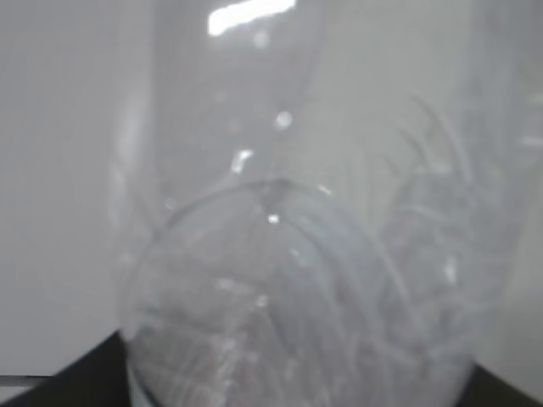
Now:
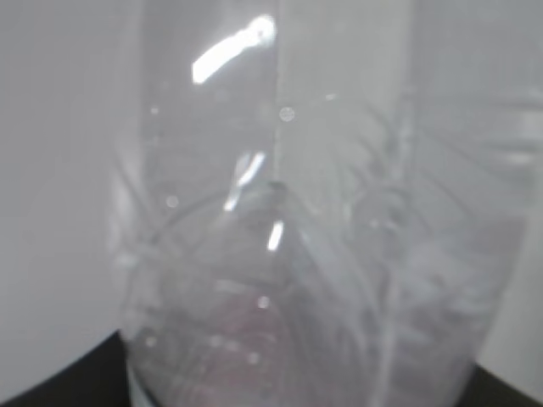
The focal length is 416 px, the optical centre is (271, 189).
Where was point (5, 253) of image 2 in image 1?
out of view
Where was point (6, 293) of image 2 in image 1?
out of view
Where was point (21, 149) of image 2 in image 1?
out of view
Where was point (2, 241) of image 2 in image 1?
out of view
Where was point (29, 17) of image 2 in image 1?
out of view
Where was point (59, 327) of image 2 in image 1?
out of view
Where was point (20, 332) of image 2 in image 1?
out of view
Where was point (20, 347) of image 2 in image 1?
out of view
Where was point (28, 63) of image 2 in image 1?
out of view
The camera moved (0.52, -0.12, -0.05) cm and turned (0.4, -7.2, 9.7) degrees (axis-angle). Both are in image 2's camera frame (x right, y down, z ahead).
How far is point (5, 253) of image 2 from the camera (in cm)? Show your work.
Same point in image 1: out of view, so can't triangulate
Depth by eye ≈ 28.7 cm
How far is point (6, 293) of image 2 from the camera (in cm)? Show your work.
Same point in image 1: out of view, so can't triangulate
Depth by eye ≈ 28.6 cm
